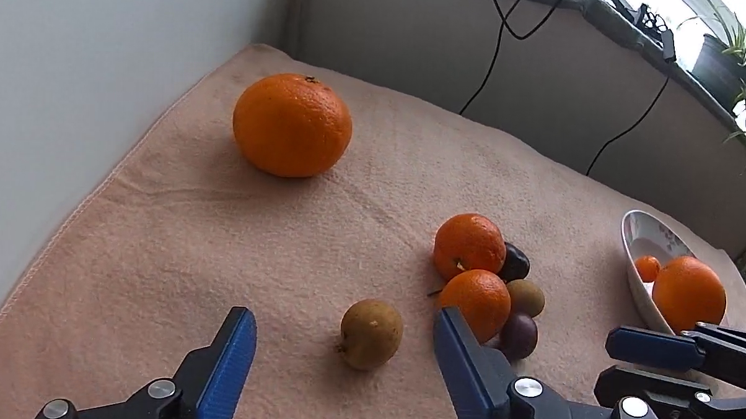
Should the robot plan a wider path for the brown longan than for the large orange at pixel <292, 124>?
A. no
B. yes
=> A
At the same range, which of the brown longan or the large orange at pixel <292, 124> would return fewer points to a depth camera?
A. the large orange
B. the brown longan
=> B
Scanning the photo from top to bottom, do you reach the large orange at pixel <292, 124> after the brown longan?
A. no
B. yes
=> A
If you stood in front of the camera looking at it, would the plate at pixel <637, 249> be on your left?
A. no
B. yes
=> B
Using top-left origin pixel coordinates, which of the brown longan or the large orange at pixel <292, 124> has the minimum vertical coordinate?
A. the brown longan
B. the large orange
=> B
